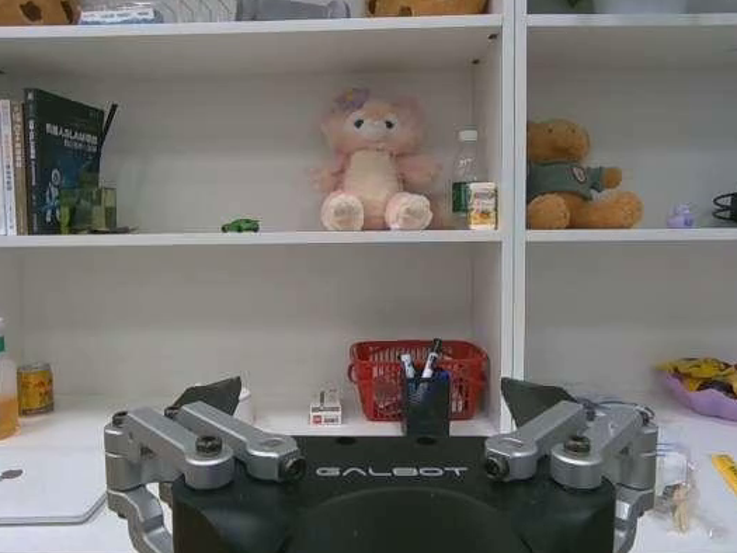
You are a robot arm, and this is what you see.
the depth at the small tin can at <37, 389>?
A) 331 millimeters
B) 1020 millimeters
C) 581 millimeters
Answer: B)
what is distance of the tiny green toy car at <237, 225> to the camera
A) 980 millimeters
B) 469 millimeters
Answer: A)
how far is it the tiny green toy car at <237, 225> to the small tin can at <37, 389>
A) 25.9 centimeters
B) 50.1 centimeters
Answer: B)
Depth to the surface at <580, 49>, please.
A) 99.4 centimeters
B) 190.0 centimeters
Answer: A)
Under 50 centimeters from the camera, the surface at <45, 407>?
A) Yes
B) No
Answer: B)
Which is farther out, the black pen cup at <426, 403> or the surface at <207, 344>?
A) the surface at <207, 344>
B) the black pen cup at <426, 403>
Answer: A)
